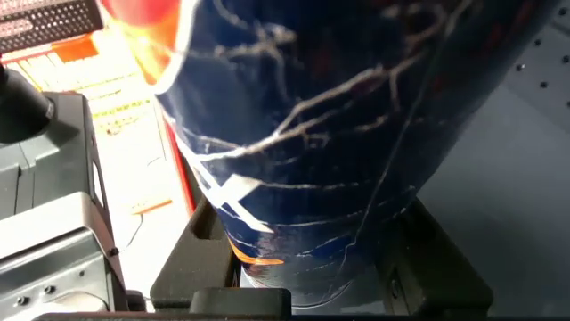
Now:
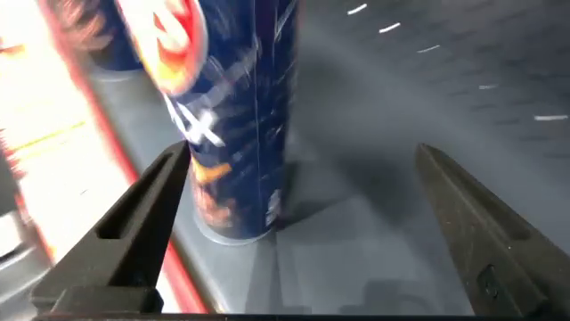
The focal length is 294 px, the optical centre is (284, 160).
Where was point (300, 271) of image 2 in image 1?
out of view
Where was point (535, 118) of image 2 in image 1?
out of view
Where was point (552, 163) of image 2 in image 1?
out of view
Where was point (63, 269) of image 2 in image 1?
on the gripper
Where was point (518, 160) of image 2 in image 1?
out of view
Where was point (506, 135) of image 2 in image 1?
out of view
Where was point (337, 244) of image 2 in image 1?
out of view
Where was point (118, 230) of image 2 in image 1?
on the gripper
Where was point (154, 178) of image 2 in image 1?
on the gripper
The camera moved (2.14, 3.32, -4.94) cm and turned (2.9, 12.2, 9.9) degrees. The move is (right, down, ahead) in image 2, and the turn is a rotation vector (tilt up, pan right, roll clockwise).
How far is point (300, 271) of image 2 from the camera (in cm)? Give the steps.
Same point in image 1: out of view, so can't triangulate
Depth ≈ 20.2 cm
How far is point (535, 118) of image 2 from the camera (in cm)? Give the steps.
Same point in image 1: out of view, so can't triangulate
Depth ≈ 23.3 cm
